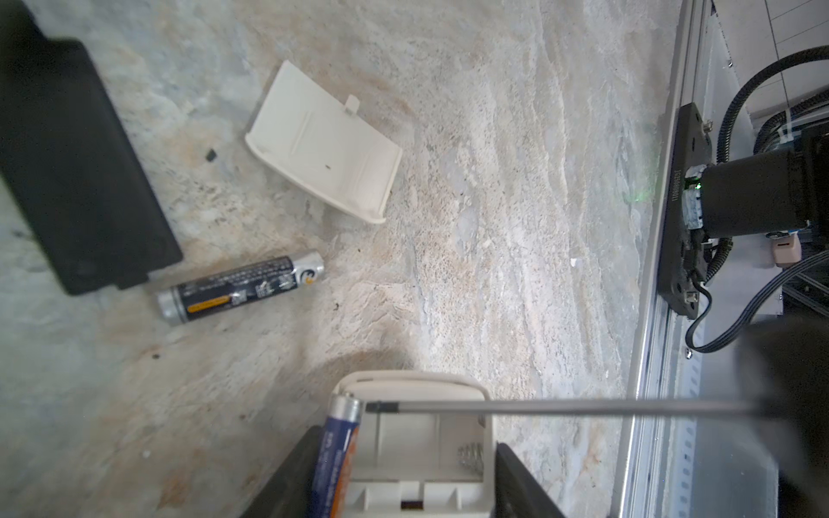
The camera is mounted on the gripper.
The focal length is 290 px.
Give the horizontal offset in the image from the fingertips to the blue battery located at (x=338, y=443). Answer in mm.
left by 15 mm
What's the depth of the blue battery located at (x=338, y=443) in this frame (mm)?
approx. 73 mm
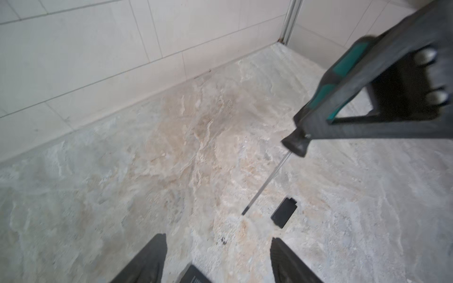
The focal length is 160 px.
Give the horizontal offset in the image from the fingertips to the small black cover plate located at (x=284, y=212). Answer in mm.
right by 128 mm
What's the depth of the small black cover plate located at (x=284, y=212) in this frame (mm)?
approx. 299 mm
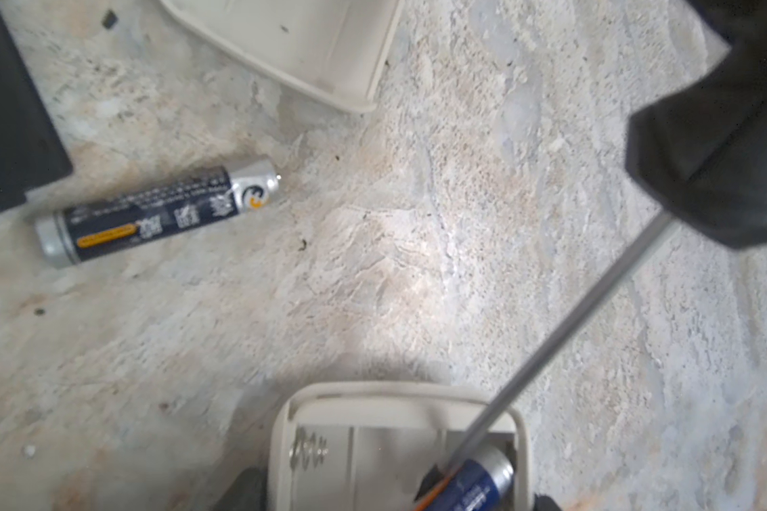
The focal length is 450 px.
Give the horizontal offset in the image from the fingertips to the white remote control located at (x=279, y=503). Answer in mm.
left by 18 mm
What's the depth of the white remote control located at (x=279, y=503) in this frame (mm)?
approx. 82 mm
